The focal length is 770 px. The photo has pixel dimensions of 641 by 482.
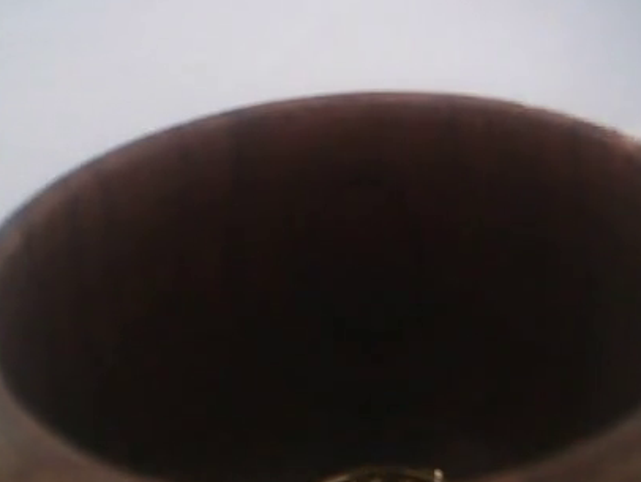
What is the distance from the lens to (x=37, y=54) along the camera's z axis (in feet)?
1.64

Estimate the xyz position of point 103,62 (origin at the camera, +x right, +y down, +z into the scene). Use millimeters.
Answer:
(-135, -111, 488)

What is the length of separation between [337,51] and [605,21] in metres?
0.15

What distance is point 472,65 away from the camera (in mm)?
441

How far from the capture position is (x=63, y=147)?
0.47m

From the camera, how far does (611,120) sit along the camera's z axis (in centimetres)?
41.7

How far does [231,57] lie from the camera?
472 millimetres

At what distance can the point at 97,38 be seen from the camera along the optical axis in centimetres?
49.4

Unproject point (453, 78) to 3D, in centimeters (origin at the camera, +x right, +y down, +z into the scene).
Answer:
(7.7, -9.4, 44.1)

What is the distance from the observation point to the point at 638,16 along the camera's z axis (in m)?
0.43

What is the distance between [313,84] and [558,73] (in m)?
0.14

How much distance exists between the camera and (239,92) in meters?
0.46

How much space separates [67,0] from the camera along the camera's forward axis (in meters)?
0.51

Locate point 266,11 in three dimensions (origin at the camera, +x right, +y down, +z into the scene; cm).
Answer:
(-3.4, -14.1, 47.6)

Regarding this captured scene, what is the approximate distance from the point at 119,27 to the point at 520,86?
0.826 feet

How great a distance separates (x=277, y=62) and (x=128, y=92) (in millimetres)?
93

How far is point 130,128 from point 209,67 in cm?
6.0
